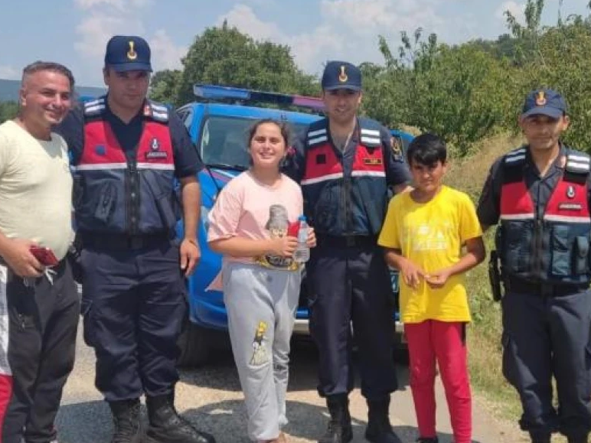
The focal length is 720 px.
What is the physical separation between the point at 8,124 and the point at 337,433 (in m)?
2.24

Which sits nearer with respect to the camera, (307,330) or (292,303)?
(292,303)

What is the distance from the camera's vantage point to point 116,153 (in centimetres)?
355

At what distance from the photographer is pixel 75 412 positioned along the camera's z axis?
434 centimetres

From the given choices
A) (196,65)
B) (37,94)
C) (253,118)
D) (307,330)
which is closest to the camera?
(37,94)

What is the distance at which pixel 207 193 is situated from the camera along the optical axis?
4737 millimetres

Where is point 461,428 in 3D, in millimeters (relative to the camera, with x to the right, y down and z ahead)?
(815, 1016, 3524)

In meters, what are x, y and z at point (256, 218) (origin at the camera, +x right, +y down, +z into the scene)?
(-0.19, -0.01, 3.48)

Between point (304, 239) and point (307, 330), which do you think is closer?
point (304, 239)

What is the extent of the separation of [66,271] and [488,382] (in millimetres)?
2919

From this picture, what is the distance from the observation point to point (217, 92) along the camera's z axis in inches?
237

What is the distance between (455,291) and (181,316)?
144 centimetres

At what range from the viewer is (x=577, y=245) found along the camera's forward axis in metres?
3.18

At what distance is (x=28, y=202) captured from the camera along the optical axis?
311 centimetres

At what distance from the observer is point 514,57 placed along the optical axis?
1821cm

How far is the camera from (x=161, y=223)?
3.61 metres

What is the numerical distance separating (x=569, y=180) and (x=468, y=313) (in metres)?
0.80

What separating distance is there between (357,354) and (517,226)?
45.4 inches

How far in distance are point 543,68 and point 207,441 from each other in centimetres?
743

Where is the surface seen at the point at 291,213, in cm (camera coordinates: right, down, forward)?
(-2, -4, 354)

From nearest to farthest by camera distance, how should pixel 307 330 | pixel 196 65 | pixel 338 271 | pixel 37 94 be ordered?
pixel 37 94
pixel 338 271
pixel 307 330
pixel 196 65

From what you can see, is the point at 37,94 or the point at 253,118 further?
the point at 253,118

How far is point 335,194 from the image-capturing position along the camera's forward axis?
368 cm
